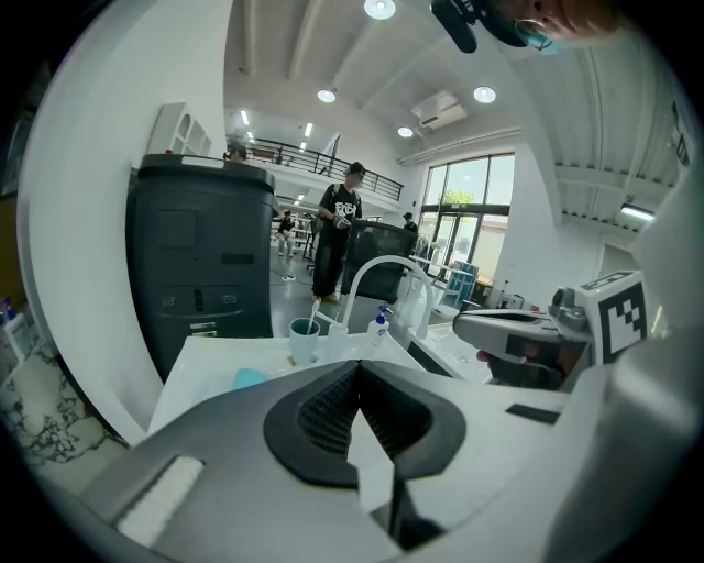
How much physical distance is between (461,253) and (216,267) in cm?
567.6

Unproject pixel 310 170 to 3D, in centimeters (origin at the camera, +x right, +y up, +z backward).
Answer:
(-144.8, 365.0, -487.5)

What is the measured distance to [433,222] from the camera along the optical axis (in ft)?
17.909

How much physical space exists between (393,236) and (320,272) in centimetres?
102.9

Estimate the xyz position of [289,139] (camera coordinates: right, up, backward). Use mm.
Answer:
(-2086, 4588, -4233)

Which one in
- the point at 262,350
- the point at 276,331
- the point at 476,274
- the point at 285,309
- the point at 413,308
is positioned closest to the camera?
the point at 262,350

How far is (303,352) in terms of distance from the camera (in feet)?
1.379

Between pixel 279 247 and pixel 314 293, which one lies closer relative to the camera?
pixel 314 293

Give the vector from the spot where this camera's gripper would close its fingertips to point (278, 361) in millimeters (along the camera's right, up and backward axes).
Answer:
(-223, -179, -313)

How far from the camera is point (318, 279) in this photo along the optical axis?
1931 mm

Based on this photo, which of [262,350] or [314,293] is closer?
[262,350]

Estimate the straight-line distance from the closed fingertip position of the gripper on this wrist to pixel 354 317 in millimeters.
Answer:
1835

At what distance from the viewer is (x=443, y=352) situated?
2.091ft

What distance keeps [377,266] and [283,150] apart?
5510 mm

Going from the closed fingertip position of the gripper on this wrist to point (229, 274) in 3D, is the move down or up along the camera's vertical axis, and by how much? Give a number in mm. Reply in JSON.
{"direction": "up", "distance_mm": 74}

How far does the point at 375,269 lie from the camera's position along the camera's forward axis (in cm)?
130.6

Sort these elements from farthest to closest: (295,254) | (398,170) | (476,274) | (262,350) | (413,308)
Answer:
(398,170) → (295,254) → (476,274) → (413,308) → (262,350)

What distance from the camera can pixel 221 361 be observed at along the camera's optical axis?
34.7cm

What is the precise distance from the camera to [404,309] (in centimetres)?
244.2

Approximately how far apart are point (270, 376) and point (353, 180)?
1780mm

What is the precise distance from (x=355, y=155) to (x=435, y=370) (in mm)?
6647

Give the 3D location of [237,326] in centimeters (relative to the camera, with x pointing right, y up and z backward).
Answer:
(-47.4, -18.7, -57.9)

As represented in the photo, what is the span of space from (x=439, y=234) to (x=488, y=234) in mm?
1728

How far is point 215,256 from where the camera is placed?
46.9cm

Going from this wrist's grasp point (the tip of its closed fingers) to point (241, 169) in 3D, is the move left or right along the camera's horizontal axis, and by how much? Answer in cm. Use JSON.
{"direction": "left", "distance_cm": 35.7}

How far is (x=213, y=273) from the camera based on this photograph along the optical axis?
1.577 feet

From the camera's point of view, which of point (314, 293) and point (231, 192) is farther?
point (314, 293)
